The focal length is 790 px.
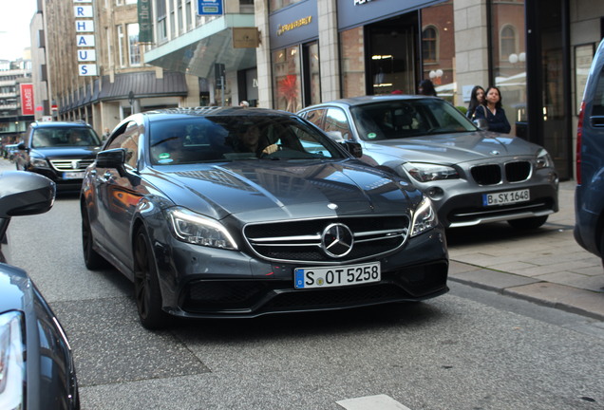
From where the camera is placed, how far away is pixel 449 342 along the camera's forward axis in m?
4.69

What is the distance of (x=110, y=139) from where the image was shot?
7.67 metres

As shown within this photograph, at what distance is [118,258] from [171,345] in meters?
1.58

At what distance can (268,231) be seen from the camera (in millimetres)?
4621

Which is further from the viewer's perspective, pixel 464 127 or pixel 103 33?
pixel 103 33

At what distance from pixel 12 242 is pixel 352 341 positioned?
717 cm

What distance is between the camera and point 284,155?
6.06 metres

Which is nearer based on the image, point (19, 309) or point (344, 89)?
point (19, 309)

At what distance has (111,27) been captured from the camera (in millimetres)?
57656

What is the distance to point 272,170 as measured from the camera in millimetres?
5512

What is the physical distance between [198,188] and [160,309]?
2.62ft

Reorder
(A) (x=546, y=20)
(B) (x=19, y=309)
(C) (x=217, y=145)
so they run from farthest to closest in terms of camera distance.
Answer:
(A) (x=546, y=20)
(C) (x=217, y=145)
(B) (x=19, y=309)

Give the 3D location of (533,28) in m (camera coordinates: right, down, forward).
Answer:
(4.19, -3.19, 14.35)

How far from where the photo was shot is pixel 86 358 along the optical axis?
4.56 meters

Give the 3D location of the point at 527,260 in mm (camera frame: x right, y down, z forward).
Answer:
(2028, 500, 7121)

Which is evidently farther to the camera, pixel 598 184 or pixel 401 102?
pixel 401 102

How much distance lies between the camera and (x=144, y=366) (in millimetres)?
4344

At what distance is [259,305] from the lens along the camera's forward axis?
4582 millimetres

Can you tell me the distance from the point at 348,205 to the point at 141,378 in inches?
62.2

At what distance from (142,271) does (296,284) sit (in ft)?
3.92

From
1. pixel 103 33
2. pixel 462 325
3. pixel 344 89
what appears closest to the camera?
pixel 462 325

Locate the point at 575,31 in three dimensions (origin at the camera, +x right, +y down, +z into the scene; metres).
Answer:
(4.79, -3.03, 13.86)

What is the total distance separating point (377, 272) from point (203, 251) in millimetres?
1036
